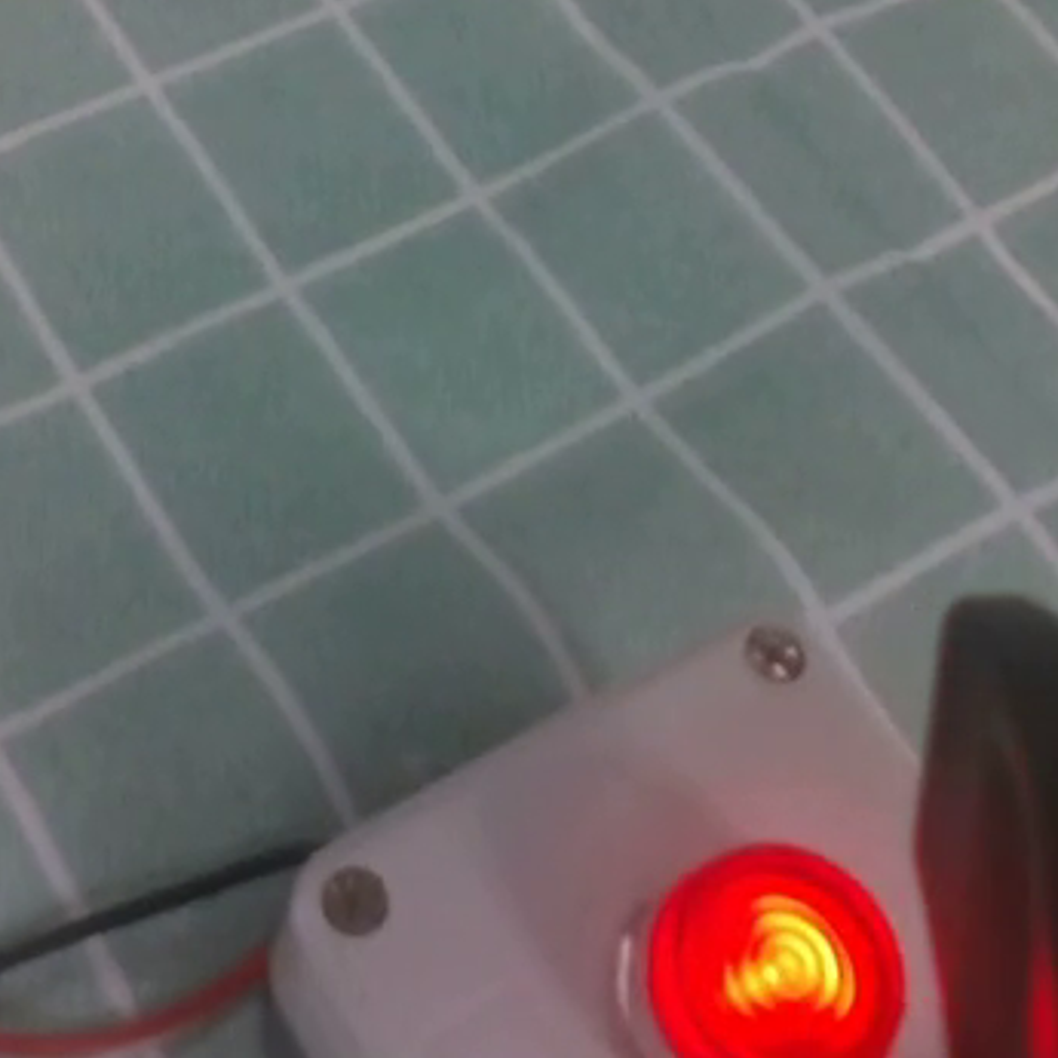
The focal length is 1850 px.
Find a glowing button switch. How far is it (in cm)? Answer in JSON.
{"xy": [774, 967], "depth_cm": 18.0}
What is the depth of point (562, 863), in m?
0.20
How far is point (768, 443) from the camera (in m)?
0.30
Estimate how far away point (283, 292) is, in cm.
30.2
